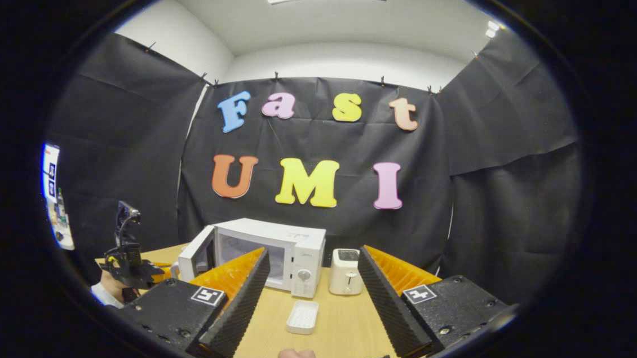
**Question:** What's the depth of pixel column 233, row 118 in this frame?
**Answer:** 111.9 cm.

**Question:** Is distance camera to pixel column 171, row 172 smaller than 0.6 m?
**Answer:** No.

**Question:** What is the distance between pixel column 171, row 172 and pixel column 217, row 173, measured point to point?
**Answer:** 34.3 cm.

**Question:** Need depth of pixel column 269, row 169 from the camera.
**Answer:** 107.8 cm.

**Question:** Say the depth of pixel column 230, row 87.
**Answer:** 117.3 cm.

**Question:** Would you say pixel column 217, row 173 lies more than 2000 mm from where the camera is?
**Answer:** No.

